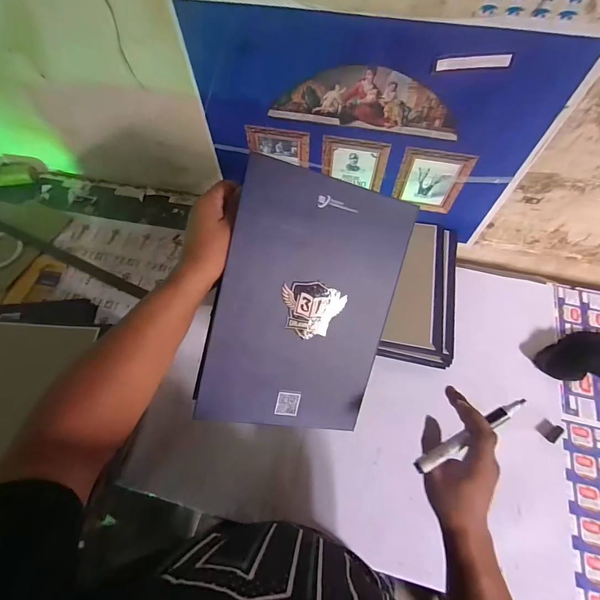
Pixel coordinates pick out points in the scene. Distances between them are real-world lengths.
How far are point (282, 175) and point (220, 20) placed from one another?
31.0cm

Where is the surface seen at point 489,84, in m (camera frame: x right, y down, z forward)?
(0.271, -0.309, 0.484)

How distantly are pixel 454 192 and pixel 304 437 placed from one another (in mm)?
547

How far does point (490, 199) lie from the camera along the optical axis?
0.662 m

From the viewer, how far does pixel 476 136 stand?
1.812 ft

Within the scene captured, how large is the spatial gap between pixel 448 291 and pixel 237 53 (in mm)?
565

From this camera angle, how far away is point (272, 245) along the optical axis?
0.392 metres

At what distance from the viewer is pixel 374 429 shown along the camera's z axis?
609 millimetres

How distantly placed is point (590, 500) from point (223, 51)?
936mm

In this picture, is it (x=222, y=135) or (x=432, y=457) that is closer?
(x=432, y=457)

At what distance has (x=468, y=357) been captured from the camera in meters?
0.734

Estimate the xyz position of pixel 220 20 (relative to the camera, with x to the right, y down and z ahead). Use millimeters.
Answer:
(-116, -407, 492)

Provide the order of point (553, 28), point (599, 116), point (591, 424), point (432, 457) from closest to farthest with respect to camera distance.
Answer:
point (432, 457)
point (553, 28)
point (599, 116)
point (591, 424)

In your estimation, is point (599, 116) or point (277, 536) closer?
point (277, 536)

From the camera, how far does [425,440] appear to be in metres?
0.390

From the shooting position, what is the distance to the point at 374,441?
0.603 metres

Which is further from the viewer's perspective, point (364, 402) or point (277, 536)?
point (364, 402)

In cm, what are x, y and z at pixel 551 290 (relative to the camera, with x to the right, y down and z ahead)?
(53.8, -2.1, 72.1)

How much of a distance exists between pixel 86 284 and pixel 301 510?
0.602 m

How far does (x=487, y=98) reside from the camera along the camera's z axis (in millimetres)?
500

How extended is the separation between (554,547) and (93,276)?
968 millimetres

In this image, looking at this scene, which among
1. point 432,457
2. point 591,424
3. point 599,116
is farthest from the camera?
point 591,424

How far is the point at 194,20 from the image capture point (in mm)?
495
